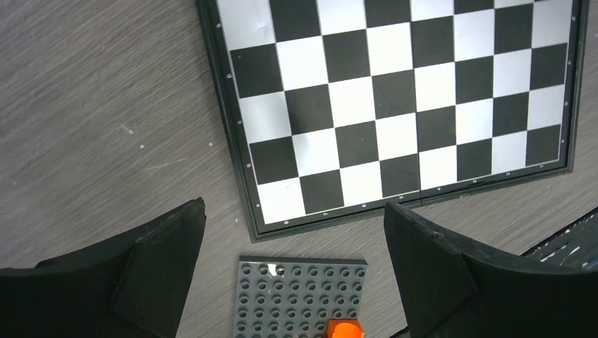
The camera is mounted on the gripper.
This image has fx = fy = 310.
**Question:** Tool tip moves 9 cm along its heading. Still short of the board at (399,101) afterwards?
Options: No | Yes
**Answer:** Yes

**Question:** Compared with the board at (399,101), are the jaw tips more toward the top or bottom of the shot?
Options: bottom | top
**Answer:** bottom

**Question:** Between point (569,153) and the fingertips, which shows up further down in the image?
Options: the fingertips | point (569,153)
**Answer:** the fingertips

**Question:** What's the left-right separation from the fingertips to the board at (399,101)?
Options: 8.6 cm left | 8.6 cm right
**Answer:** 8.6 cm right

